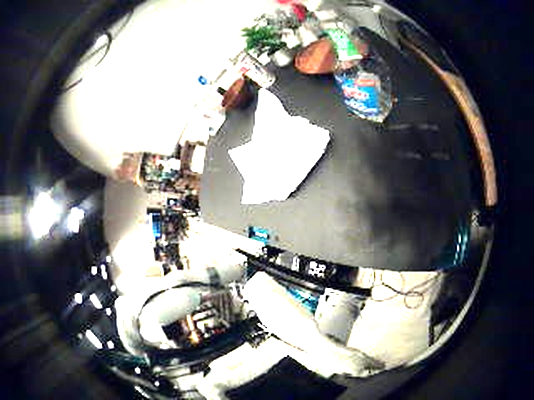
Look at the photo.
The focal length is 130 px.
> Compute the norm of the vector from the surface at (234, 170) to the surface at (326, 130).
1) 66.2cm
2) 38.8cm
2) 38.8cm
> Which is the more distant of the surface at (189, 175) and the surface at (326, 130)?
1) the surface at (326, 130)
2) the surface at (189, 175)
2) the surface at (189, 175)
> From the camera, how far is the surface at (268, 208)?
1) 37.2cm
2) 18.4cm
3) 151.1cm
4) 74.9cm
1) 37.2cm
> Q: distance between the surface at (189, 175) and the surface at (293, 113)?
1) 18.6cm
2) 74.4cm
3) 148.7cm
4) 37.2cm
3) 148.7cm
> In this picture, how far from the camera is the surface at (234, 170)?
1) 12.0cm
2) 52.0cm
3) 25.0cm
2) 52.0cm
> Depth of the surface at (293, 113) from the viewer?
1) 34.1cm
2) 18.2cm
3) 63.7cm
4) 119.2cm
1) 34.1cm
